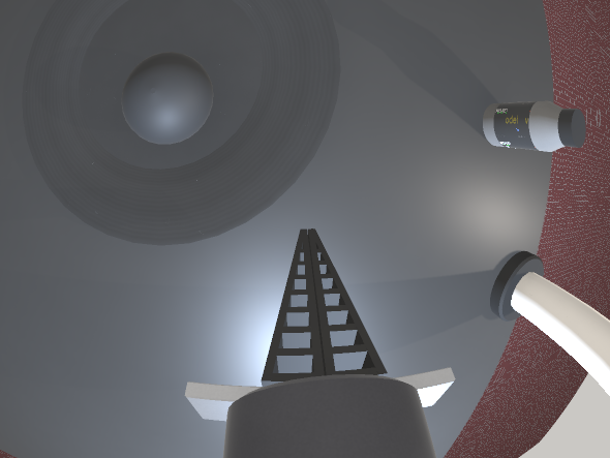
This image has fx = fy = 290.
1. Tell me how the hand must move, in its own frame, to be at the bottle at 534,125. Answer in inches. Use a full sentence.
The three-part move needed to put the fingertips on the bottle at 534,125 is 7.1 inches to the right, 2.8 inches up and 1.5 inches forward.
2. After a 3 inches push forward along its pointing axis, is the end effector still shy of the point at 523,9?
yep
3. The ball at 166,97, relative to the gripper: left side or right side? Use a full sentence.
In this image, the ball at 166,97 sits on the gripper's left.
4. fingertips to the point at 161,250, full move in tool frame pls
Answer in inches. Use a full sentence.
From the current fingertip position, the point at 161,250 is reached by moving 4.3 inches to the left, 1.2 inches down and 1.2 inches forward.
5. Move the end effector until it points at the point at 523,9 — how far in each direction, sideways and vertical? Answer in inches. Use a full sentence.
Centering the claw on the point at 523,9 means moving it 10.3 inches to the right and 7.8 inches up.
